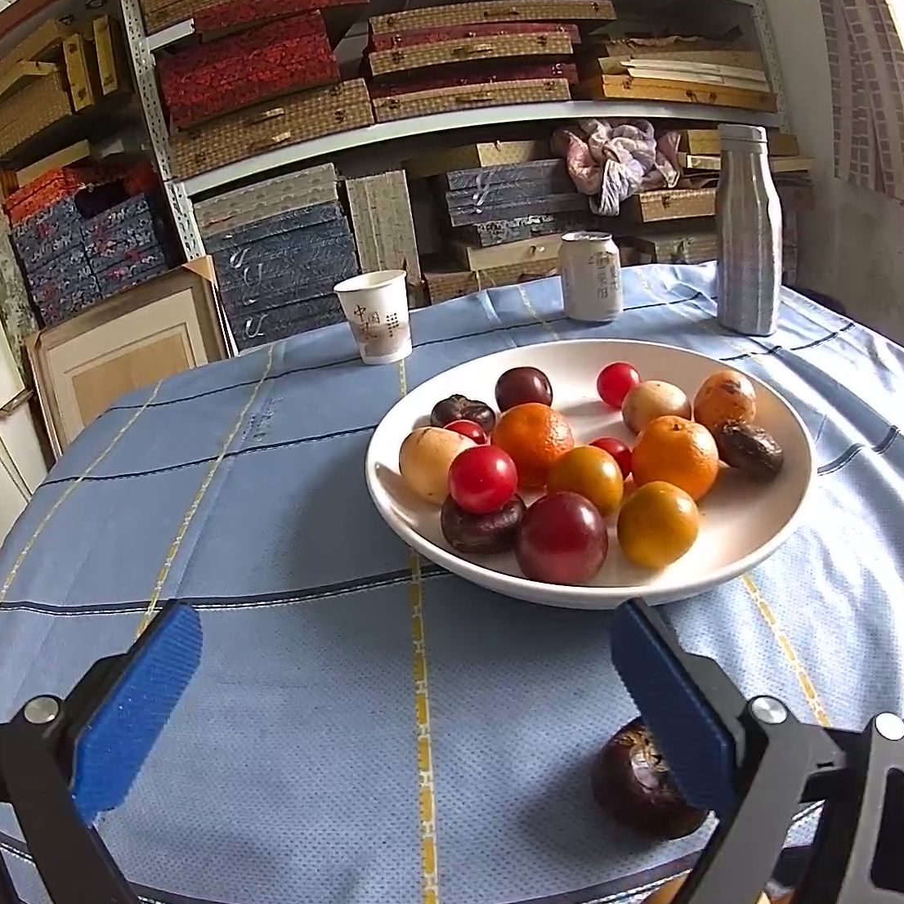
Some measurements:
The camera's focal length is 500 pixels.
Shifting my gaze from the paper cup to the tall ribbed bottle at <748, 228> in this shot, do my eyes move right or left?
right

Which direction, left or right, is a sideways-moving arm going if it passes over the tall ribbed bottle at <748, 228> before the paper cup?
left

